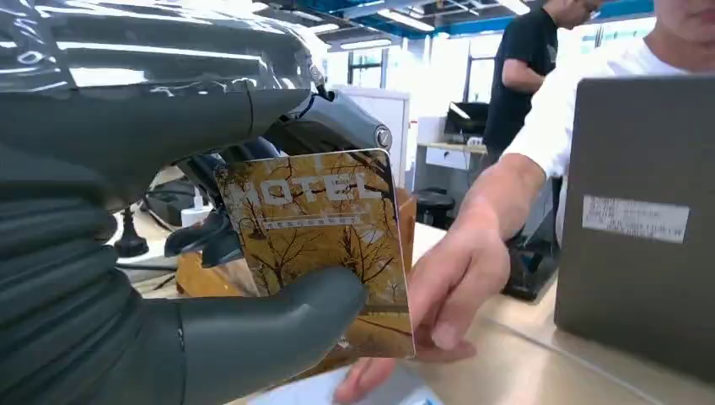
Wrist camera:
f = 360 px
the spot at pixel (398, 134) depth (from camera) (millimeters) = 662
